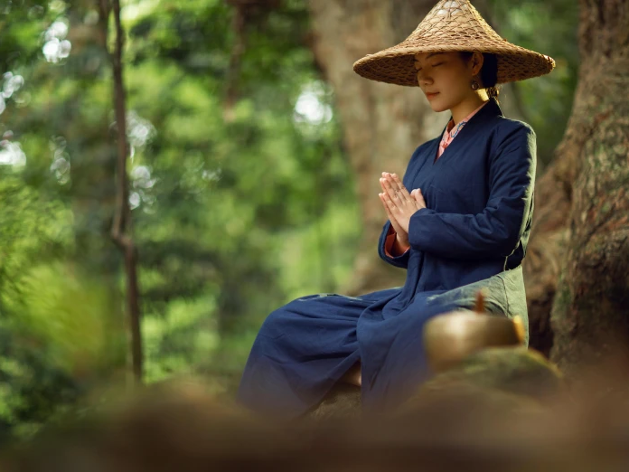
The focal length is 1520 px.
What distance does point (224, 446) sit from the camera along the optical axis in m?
2.59

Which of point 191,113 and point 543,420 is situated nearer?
point 543,420

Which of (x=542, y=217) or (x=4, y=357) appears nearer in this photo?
(x=542, y=217)

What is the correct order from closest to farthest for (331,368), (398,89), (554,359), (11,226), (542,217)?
(331,368) → (554,359) → (542,217) → (11,226) → (398,89)

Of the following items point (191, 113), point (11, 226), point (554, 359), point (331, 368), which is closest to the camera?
point (331, 368)

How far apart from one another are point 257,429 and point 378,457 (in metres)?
0.33

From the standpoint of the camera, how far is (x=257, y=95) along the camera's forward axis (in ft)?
79.5

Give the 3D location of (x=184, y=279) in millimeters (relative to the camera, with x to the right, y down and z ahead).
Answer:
(-1683, 569, 19673)

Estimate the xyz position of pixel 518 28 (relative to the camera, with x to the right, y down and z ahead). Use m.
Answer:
(2.97, -3.02, 22.09)

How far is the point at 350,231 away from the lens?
40.0 meters

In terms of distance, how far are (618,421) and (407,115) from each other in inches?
508

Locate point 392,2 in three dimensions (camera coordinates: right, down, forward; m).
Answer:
(0.82, -2.44, 15.84)

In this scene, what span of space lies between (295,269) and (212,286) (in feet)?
70.6

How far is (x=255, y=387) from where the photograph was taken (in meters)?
6.08

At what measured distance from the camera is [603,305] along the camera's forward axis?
24.4ft

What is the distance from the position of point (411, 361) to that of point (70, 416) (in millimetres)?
2445

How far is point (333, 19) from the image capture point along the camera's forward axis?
16.7 meters

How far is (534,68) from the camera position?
6.61 meters

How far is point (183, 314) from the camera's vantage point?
30.7m

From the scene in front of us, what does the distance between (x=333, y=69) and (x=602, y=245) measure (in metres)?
10.0

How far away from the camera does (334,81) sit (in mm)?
17109

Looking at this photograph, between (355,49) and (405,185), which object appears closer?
(405,185)

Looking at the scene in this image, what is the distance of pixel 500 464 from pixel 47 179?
1527 centimetres
